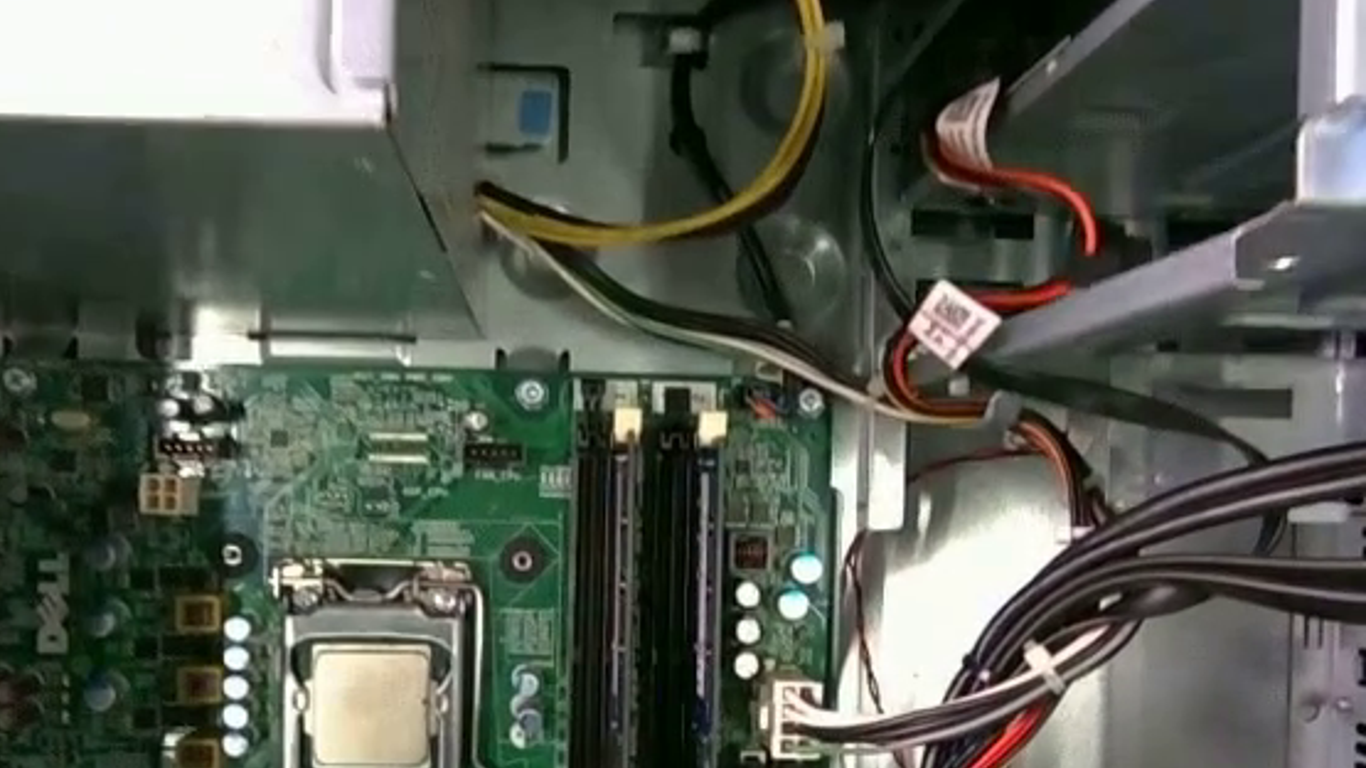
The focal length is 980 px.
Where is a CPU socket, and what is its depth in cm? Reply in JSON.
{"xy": [385, 648], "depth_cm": 24.9}
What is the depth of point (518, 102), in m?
0.265
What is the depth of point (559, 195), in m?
0.266
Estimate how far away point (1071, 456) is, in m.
0.225
